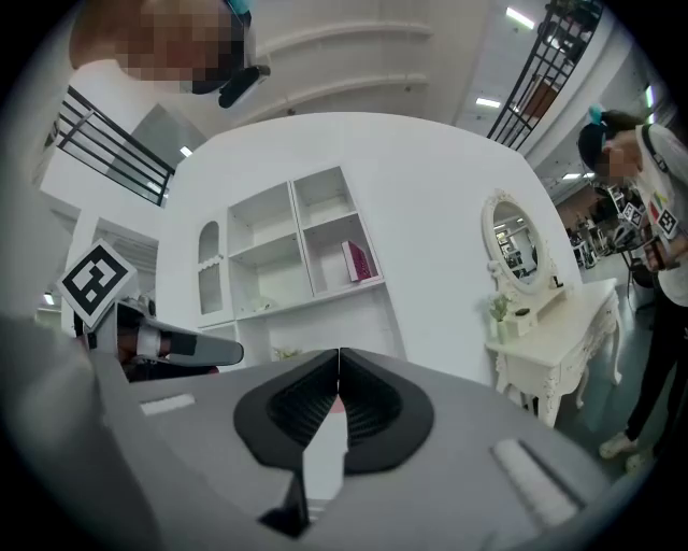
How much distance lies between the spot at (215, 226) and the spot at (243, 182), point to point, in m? Roughly 0.536 m.
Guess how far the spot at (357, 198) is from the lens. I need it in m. Roughly 0.688 m.
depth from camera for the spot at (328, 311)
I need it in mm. Roughly 850 mm.
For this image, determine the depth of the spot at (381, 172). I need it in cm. Roughly 95.1 cm.
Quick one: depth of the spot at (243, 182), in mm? Roughly 1056 mm.
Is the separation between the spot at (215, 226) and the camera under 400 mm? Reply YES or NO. NO.
